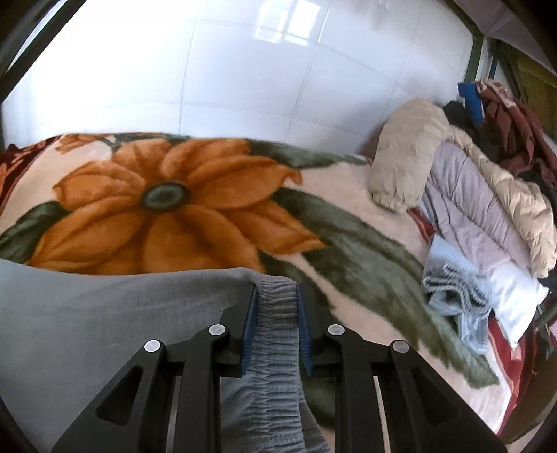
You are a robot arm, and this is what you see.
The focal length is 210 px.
Prompt: In this picture, how far from the camera is the glossy white tiled wall @ <244, 80> (cm)?
Response: The camera is separated from the glossy white tiled wall @ <244, 80> by 46.8 cm.

Prompt: What distance separates the plush fleece blanket @ <216, 223> from the camera (cm)?
Response: Looking through the camera, the plush fleece blanket @ <216, 223> is about 28.8 cm away.

Prompt: Estimate the distance between the camera and the point at <192, 150>. Measure in cm.
Response: In camera coordinates, the point at <192, 150> has a depth of 38.1 cm.

Prompt: Depth of the point at <357, 213> from the viewer (cm)?
Response: The range from the camera to the point at <357, 213> is 38.4 cm.

Prompt: camera to the crumpled pale blue knit @ <453, 289> distance pls
Measure in cm.
Response: The estimated depth of the crumpled pale blue knit @ <453, 289> from the camera is 20.6 cm.

Prompt: What's the camera depth reading for the point at <253, 299> (cm)?
Response: The camera's distance to the point at <253, 299> comes out to 10.6 cm.

Prompt: Of the point at <243, 191> and the point at <326, 352>, which lies nearer to the camera?
Response: In the depth comparison of the point at <243, 191> and the point at <326, 352>, the closer one is the point at <326, 352>.

